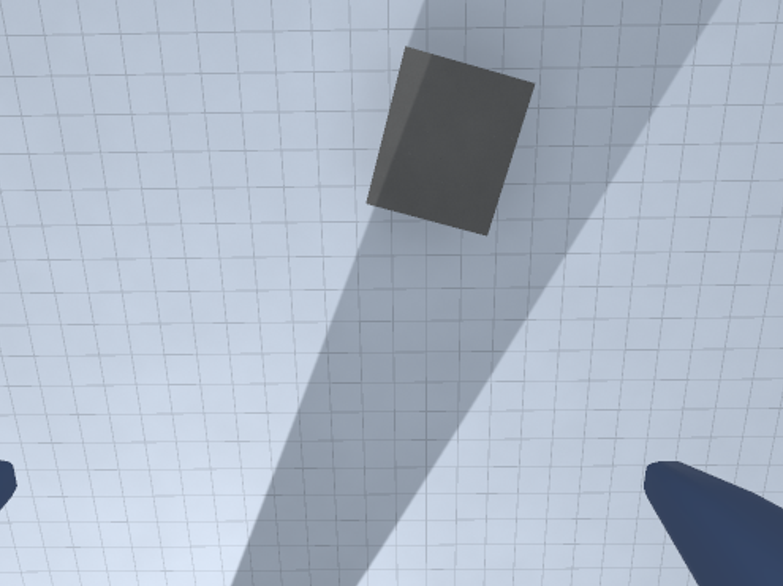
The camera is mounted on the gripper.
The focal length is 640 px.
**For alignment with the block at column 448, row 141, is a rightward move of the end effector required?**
yes

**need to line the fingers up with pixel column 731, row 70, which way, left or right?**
right

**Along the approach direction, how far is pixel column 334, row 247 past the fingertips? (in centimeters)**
22.5 cm

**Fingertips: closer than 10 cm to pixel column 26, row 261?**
no

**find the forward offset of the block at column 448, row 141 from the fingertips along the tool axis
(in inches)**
7.1 in

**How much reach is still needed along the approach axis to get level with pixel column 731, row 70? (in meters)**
0.222 m

